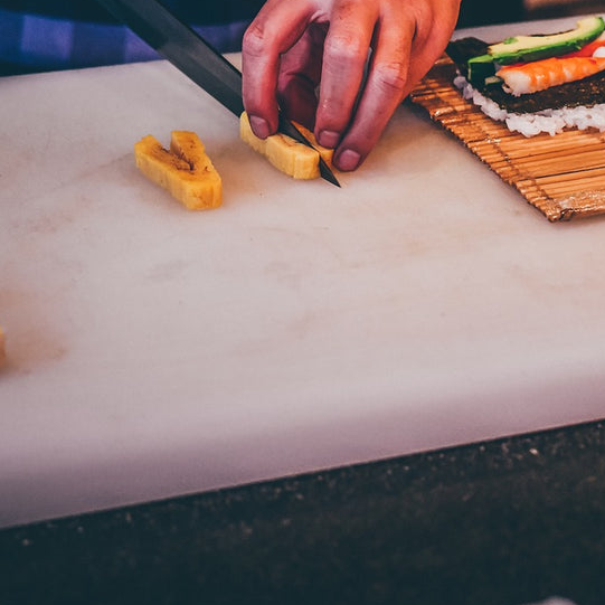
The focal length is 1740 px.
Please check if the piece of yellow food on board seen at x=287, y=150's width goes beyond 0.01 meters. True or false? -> True.
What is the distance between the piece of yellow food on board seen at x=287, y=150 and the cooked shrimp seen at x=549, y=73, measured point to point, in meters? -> Roughly 0.156 meters.
